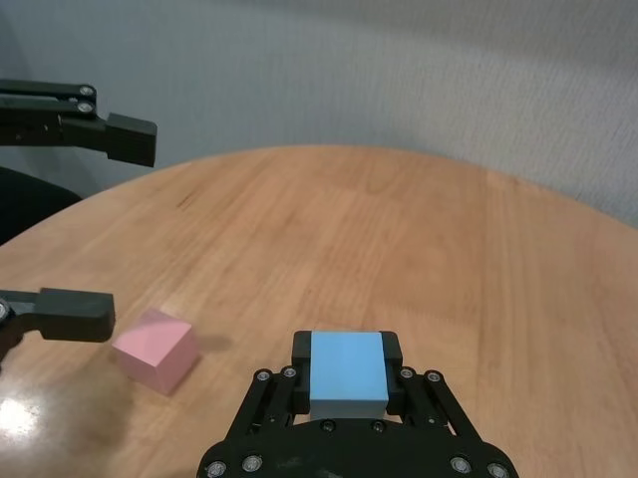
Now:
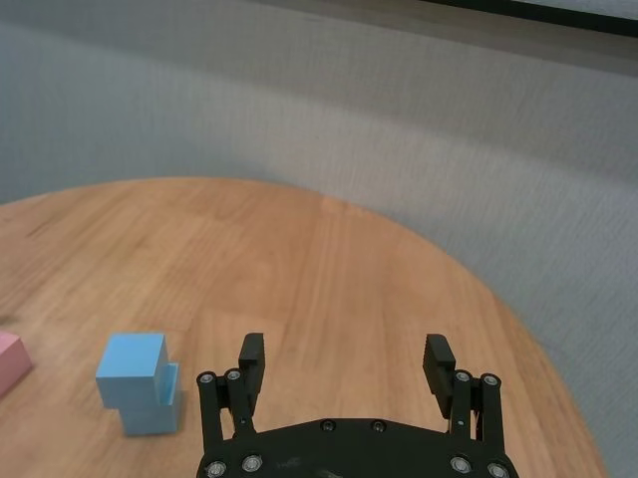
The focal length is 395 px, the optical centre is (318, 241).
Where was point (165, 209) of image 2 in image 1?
[311, 181]
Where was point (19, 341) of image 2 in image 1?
[191, 329]
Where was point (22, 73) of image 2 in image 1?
[159, 40]
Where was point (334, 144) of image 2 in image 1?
[511, 106]
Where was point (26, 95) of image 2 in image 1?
[161, 62]
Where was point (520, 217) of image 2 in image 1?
out of view
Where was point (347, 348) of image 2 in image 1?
[566, 369]
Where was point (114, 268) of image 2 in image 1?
[267, 246]
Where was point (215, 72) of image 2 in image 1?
[366, 22]
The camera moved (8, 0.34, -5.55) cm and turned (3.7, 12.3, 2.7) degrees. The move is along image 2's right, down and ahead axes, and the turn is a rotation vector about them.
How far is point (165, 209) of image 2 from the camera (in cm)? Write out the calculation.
Same point in image 1: (311, 181)
Lens distortion: small
Without the rotation = (311, 181) rotated by (-3.7, -12.3, -2.7) degrees = (223, 208)
Parallax in x = 223 - 165 = 58 px
Pixels from centre = 223 - 318 = -95 px
Depth = (focal length * move right - pixels from centre * move ahead) / parallax = (395 * 8 - (-95) * (-5.55)) / 58 = (3160 - 527.25) / 58 = 2632.75 / 58 = 45.4 cm
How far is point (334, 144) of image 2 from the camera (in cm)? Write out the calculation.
Same point in image 1: (511, 106)
Lens distortion: small
Without the rotation = (511, 106) rotated by (-3.7, -12.3, -2.7) degrees = (407, 136)
Parallax in x = 407 - 334 = 73 px
Pixels from centre = 407 - 318 = 89 px
Depth = (focal length * move right - pixels from centre * move ahead) / parallax = (395 * 8 - 89 * (-5.55)) / 73 = (3160 - (-493.95)) / 73 = 3653.95 / 73 = 50.1 cm
